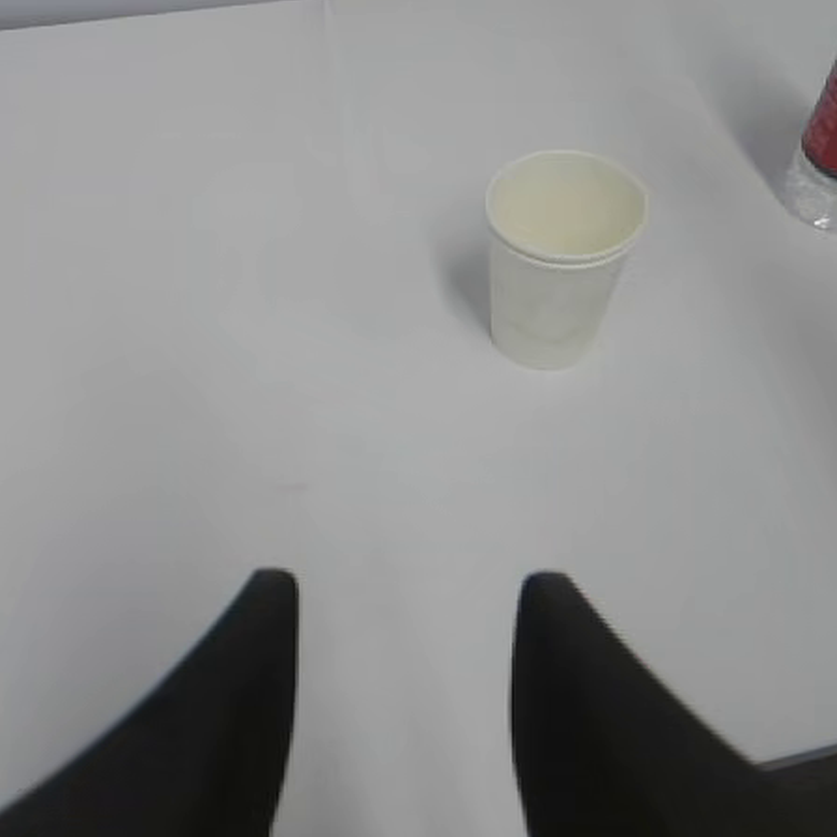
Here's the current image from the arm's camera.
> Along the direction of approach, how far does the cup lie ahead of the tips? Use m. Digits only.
0.337
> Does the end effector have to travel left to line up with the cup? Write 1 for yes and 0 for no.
0
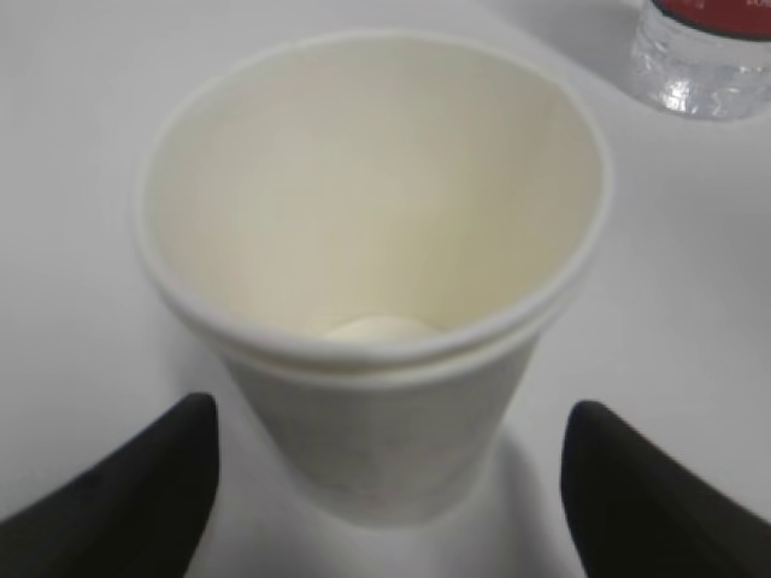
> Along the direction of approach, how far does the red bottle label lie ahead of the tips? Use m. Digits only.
0.128
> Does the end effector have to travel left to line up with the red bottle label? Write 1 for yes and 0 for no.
0
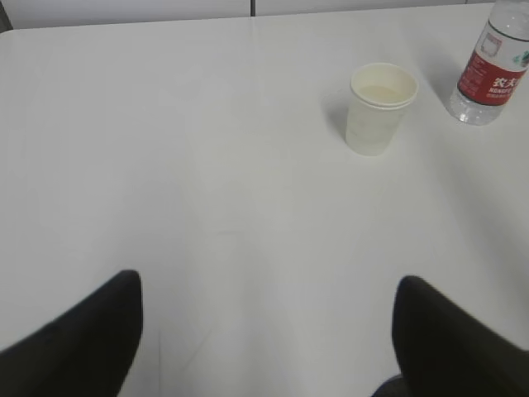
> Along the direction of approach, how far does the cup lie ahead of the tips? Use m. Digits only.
0.350
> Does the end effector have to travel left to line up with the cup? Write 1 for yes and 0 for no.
0
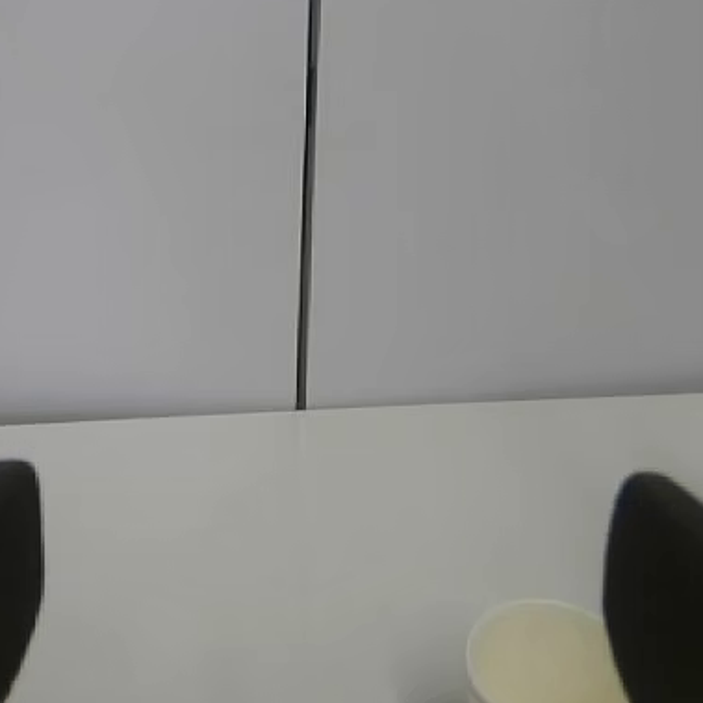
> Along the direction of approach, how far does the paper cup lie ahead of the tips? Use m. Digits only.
0.212
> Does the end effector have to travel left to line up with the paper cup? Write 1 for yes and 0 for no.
0
